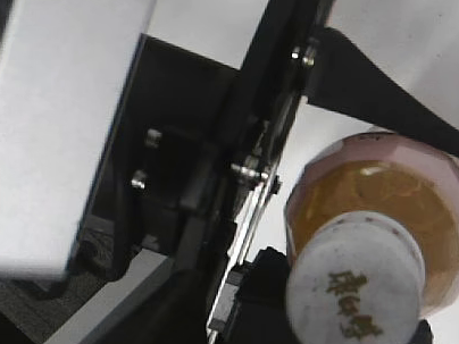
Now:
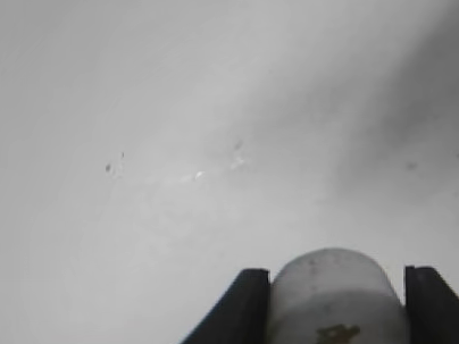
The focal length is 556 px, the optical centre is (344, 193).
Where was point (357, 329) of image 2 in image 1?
moved
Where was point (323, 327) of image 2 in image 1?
moved
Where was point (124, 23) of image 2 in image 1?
out of view
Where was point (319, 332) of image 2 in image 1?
moved
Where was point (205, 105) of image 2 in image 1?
out of view
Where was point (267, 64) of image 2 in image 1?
out of view
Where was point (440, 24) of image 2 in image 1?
out of view
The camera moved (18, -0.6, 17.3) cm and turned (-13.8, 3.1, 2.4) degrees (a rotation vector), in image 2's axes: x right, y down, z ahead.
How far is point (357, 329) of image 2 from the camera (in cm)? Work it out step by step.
In image 1: it moved, so can't triangulate
Estimated depth ~ 10.6 cm
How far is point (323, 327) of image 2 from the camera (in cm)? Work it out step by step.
In image 1: it moved, so can't triangulate
Estimated depth ~ 10.5 cm
